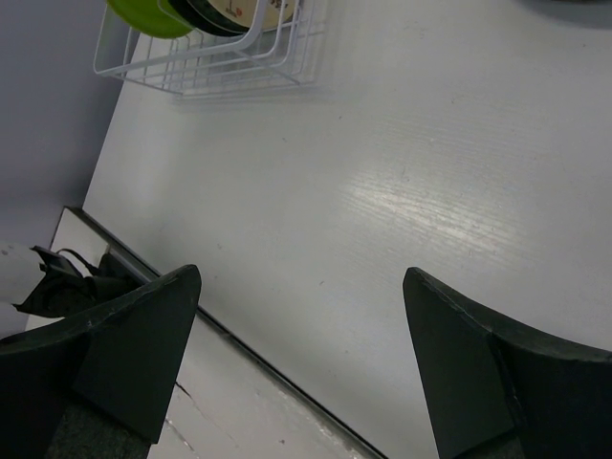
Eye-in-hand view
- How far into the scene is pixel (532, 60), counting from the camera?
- 0.310 m
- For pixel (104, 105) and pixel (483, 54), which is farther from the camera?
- Pixel (104, 105)
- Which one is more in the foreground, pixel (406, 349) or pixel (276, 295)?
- Pixel (406, 349)
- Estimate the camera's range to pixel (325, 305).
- 0.388 m
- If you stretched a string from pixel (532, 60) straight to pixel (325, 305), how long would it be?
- 0.289 m
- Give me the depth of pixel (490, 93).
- 0.325 m
